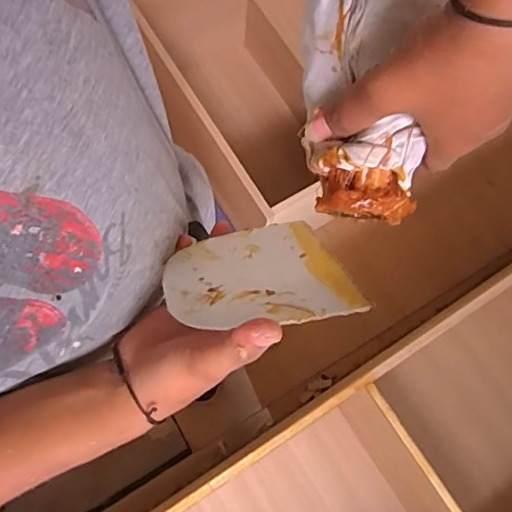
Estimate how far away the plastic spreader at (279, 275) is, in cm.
33.6
